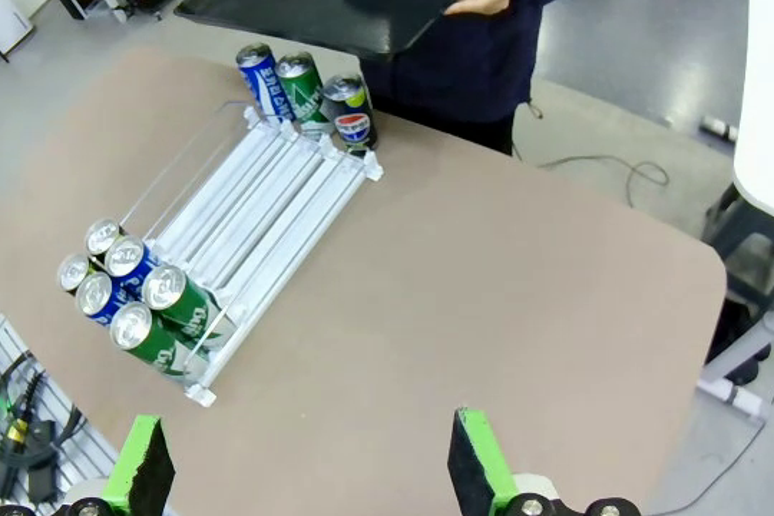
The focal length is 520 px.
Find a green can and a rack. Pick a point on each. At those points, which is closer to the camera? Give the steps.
Green can: pixel (172, 295), depth ~ 51.3 cm
Rack: pixel (250, 197), depth ~ 72.3 cm
Compare the depths: 51.3 < 72.3
Closer: green can
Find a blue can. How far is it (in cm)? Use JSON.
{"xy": [255, 59], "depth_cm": 67.7}
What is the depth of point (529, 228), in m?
0.592
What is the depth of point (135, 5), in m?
2.705
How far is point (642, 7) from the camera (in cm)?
186.0
